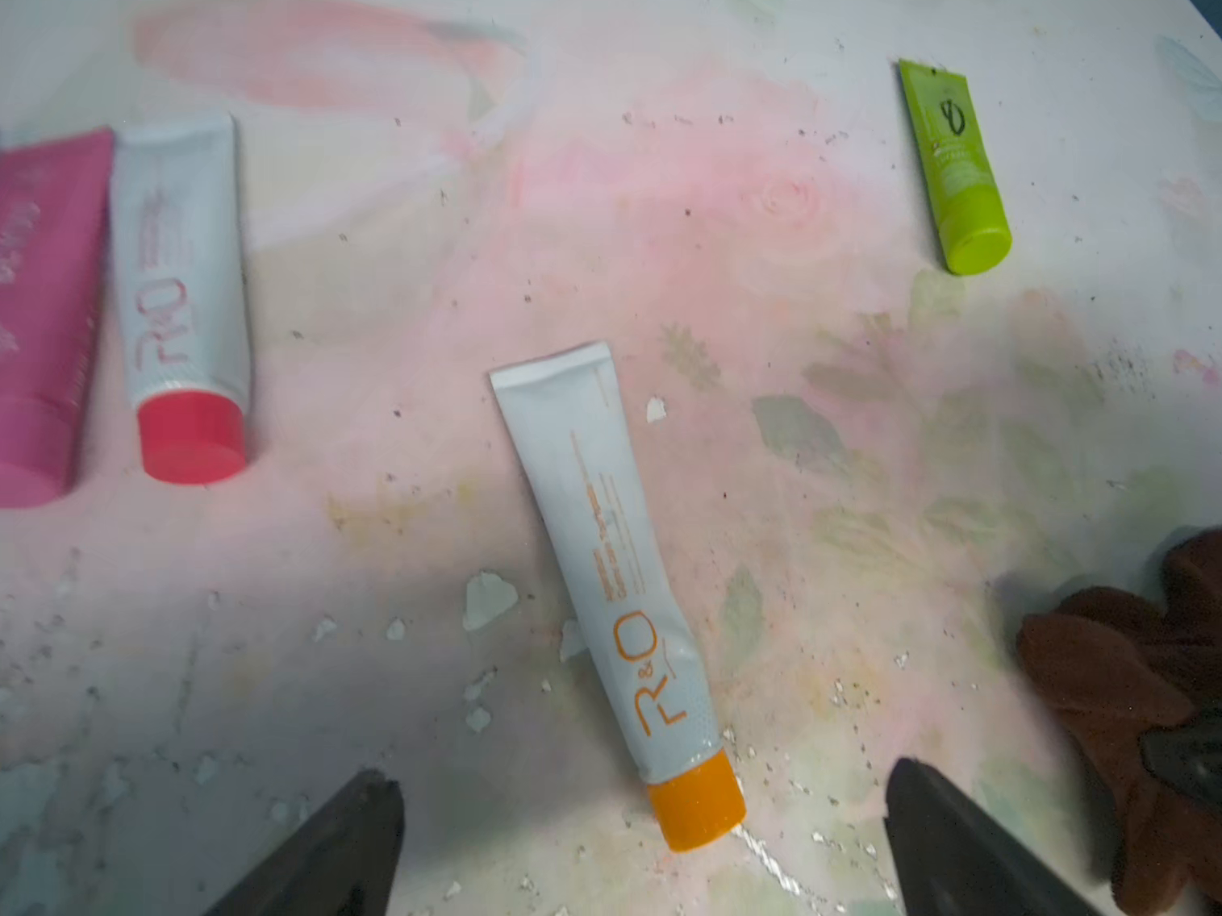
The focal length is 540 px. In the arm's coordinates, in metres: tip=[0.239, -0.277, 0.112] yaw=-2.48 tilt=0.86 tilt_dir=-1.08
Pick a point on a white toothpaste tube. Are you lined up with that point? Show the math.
White toothpaste tube: pixel (614, 570)
Going straight down, the gripper lands at: (589, 730)
Gap right in the picture ≈ 0.007 m
Gap up in the picture ≈ 0.051 m
Picture right, in the arm's axes = (cos(yaw), sin(yaw)) = (cos(-2.48), sin(-2.48)) = (-0.789, -0.614)
Picture up, in the arm's axes = (-sin(yaw), cos(yaw)) = (0.614, -0.789)
Move = gap right × picture right + gap up × picture up = 0.007 × (-0.789, -0.614) + 0.051 × (0.614, -0.789) = (0.026, -0.045) m
Goal = tip + move = (0.239, -0.277) + (0.026, -0.045) = (0.265, -0.322) m
Distance to move = √(0.026² + (-0.045)²) = 0.052 m
Lined up (within 0.02 m)? 0.052 ≥ 0.02, so no
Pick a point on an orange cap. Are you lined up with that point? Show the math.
Orange cap: pixel (699, 805)
Going straight down, the gripper lands at: (589, 730)
Gap right in the picture ≈ 0.033 m
Gap up in the picture ≈ -0.019 m
Picture right, in the arm's axes = (cos(yaw), sin(yaw)) = (cos(-2.48), sin(-2.48)) = (-0.789, -0.614)
Picture up, in the arm's axes = (-sin(yaw), cos(yaw)) = (0.614, -0.789)
Move = gap right × picture right + gap up × picture up = 0.033 × (-0.789, -0.614) + (-0.019) × (0.614, -0.789) = (-0.038, -0.005) m
Goal = tip + move = (0.239, -0.277) + (-0.038, -0.005) = (0.201, -0.282) m
Distance to move = √((-0.038)² + (-0.005)²) = 0.038 m
Lined up (within 0.02 m)? 0.038 ≥ 0.02, so no
